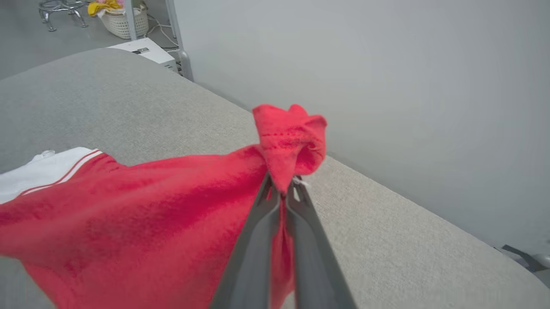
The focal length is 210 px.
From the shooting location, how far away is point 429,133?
1.395 ft

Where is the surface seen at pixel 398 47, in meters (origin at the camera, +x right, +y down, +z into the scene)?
(0.220, -0.190, 0.366)

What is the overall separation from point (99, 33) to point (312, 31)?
5.183 feet

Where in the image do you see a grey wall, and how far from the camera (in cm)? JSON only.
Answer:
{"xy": [386, 64], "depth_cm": 39.4}

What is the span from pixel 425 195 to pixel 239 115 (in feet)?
1.608

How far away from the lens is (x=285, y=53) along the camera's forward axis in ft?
1.679

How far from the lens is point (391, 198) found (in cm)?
33.2

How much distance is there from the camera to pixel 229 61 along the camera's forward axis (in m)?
0.648

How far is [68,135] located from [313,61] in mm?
479

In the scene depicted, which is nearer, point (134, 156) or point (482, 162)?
point (134, 156)

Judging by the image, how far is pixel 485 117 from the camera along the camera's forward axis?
349 mm

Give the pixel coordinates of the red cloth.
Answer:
(287, 141)

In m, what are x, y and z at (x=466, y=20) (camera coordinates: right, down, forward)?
(0.282, -0.197, 0.291)

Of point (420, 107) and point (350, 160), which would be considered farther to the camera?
point (350, 160)

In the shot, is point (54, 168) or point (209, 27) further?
point (209, 27)

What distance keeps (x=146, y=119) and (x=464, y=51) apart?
1.726 feet

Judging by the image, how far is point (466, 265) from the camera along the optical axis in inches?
10.65

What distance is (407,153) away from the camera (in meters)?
0.481

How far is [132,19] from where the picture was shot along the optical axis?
104.0 centimetres
